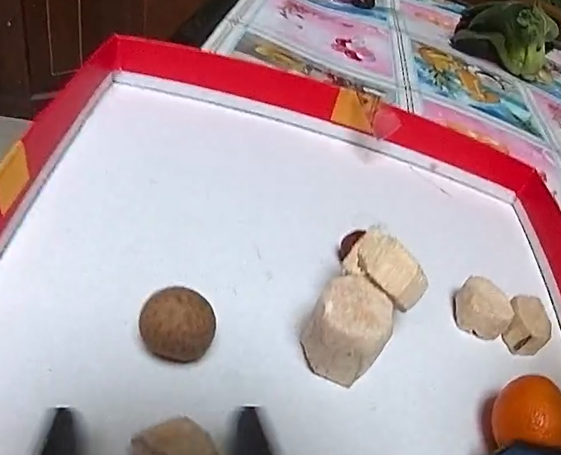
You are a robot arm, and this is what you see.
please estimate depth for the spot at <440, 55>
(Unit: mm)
464 mm.
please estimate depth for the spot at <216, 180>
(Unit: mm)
216 mm.
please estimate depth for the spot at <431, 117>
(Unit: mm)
349 mm.
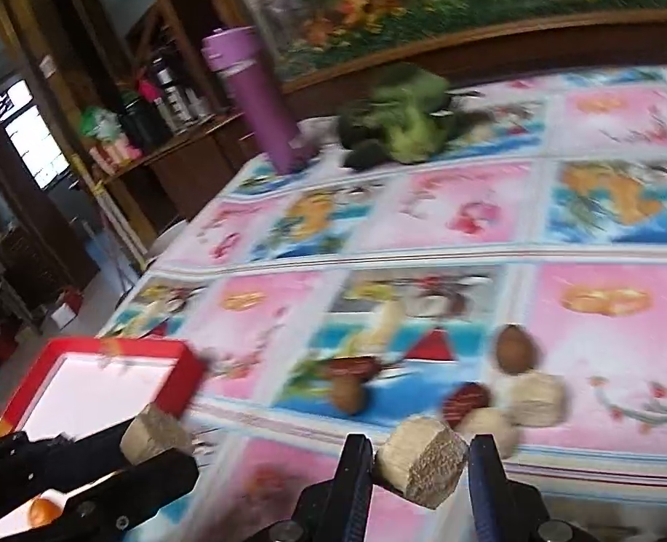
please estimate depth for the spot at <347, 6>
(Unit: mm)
1188 mm.
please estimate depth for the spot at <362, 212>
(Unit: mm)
404 mm.
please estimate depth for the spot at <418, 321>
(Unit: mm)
264 mm.
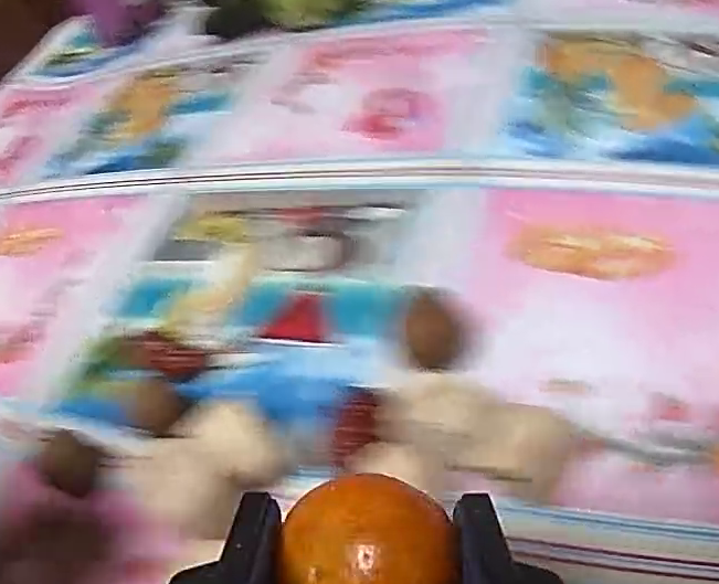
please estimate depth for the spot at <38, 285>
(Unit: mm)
299 mm.
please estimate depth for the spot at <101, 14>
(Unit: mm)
505 mm.
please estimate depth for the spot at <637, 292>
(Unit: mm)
202 mm.
